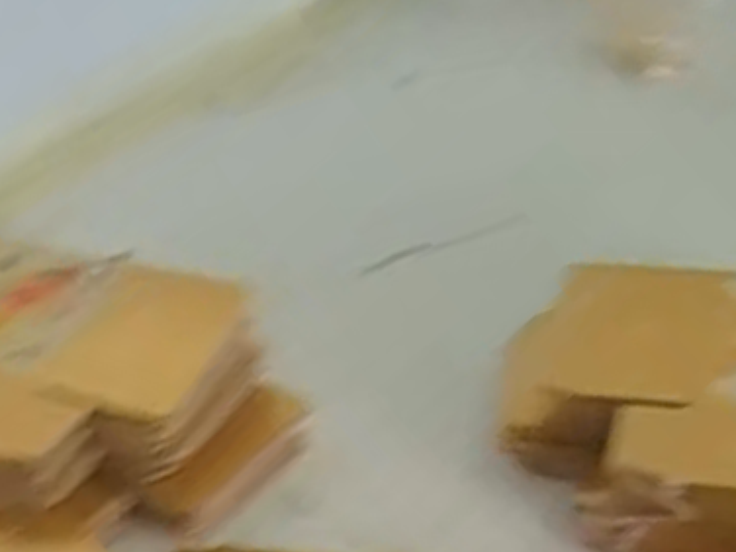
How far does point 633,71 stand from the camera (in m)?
0.766

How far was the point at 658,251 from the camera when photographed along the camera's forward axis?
79.4cm

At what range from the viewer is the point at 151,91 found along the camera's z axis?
0.791 m

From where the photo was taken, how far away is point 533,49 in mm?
794

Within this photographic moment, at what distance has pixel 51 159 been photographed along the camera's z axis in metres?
0.766

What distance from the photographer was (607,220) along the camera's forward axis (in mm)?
803

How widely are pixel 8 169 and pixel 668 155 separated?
35.8 centimetres

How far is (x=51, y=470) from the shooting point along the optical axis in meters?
0.500

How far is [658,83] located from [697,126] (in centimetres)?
3.1

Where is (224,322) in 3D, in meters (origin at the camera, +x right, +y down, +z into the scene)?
(-0.055, 0.018, 0.535)

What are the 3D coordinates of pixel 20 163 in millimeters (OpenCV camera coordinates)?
(-186, -59, 762)

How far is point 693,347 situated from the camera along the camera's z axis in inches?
19.12

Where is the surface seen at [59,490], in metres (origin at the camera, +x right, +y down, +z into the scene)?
(-0.110, 0.077, 0.499)

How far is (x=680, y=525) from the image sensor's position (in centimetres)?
45.8

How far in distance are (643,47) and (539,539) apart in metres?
0.345
